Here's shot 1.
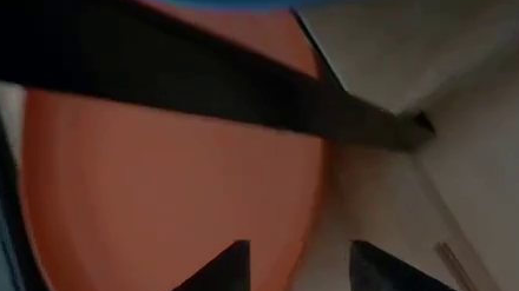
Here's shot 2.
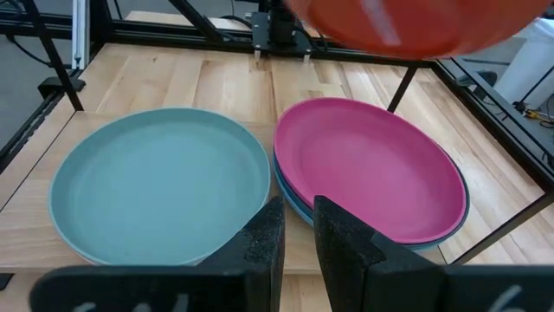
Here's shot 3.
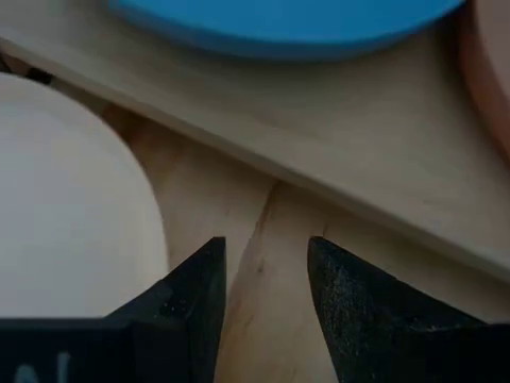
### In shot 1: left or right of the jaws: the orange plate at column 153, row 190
Left.

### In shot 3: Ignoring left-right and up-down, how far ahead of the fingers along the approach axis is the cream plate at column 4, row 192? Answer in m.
~0.039 m.

